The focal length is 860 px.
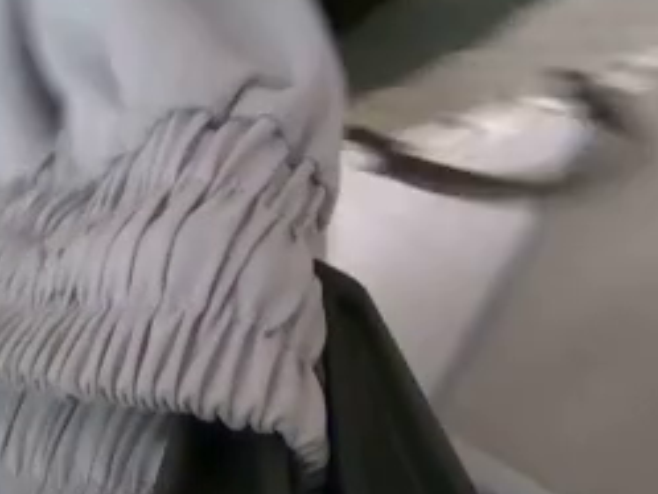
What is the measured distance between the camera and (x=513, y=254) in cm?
108.9

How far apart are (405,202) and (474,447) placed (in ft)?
0.973

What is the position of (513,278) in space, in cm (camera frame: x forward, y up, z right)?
(107.4, -4.1, 21.9)

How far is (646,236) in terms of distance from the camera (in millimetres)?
995

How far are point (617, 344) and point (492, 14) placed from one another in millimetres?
477

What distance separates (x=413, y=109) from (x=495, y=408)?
0.625 metres

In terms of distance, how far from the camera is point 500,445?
38.91 inches

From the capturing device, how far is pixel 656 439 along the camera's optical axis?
0.891 m

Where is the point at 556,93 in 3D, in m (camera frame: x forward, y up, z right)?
(0.450, 0.075, 0.111)

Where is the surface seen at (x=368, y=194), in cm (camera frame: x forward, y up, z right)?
(94.4, 5.5, 3.8)

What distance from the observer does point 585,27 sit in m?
0.546

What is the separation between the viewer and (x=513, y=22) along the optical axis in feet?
1.956

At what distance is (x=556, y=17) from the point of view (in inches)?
22.70

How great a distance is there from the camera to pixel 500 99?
455 millimetres

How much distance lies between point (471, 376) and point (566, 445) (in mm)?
147

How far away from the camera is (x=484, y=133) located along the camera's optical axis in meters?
0.417
